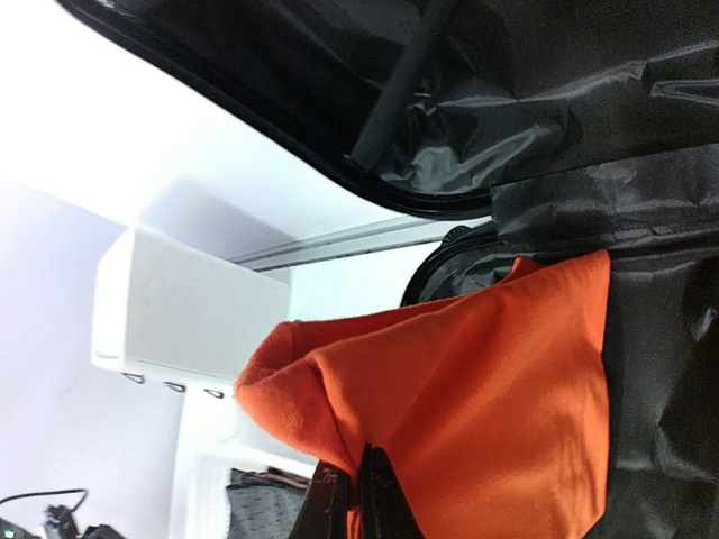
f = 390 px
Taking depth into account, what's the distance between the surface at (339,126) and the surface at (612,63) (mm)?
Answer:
Straight line: 208 millimetres.
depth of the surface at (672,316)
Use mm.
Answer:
The camera is 228 millimetres from the surface at (672,316).
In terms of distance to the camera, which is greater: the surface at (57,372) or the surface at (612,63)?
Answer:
The surface at (57,372) is deeper.
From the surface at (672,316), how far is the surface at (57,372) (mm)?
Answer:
They're about 962 millimetres apart.
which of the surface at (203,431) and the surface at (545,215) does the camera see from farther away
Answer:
I'd go with the surface at (203,431).
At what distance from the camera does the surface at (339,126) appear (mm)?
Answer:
Somewhere near 275 millimetres.
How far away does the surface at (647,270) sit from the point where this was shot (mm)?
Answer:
It's 248 millimetres away.
